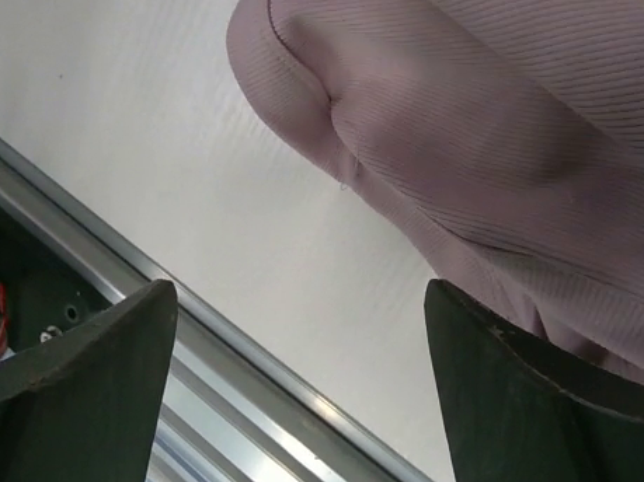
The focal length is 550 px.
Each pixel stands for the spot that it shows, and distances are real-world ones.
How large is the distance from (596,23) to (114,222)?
242 mm

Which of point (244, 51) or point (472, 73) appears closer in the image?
point (472, 73)

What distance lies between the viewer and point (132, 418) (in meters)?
0.11

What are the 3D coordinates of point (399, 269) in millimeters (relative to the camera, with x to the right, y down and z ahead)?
(32, 12, 227)

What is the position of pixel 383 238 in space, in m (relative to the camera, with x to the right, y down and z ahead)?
(0.025, -0.001, 0.227)

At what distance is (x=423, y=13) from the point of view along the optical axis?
159mm

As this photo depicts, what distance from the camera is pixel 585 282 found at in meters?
0.15

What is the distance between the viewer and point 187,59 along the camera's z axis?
0.24 m

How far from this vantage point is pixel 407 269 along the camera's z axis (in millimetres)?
225

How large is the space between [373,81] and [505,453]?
11.2cm

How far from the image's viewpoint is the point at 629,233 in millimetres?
145

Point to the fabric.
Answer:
(539, 87)

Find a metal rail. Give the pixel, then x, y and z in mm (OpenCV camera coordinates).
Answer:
(230,353), at (-46, 56, 277)

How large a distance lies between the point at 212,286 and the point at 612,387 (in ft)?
0.69

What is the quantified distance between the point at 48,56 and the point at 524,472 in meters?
0.29

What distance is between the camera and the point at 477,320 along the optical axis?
0.11 m

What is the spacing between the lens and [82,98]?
0.28 meters

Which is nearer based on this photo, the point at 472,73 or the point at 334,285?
the point at 472,73
